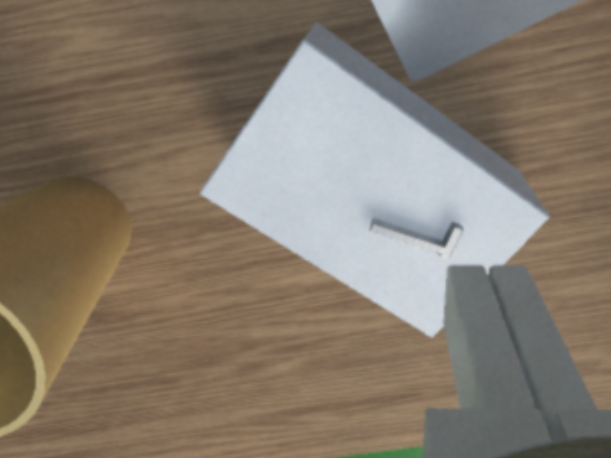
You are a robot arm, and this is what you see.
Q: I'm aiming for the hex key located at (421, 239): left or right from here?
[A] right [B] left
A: [B]
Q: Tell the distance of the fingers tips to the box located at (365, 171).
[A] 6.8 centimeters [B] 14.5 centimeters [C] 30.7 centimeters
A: [A]
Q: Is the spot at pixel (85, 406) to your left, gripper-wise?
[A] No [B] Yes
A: [B]
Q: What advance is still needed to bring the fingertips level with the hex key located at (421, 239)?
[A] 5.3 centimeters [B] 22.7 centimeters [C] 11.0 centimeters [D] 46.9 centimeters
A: [A]
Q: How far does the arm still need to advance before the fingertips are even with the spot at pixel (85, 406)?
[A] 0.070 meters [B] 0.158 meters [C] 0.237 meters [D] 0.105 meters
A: [D]
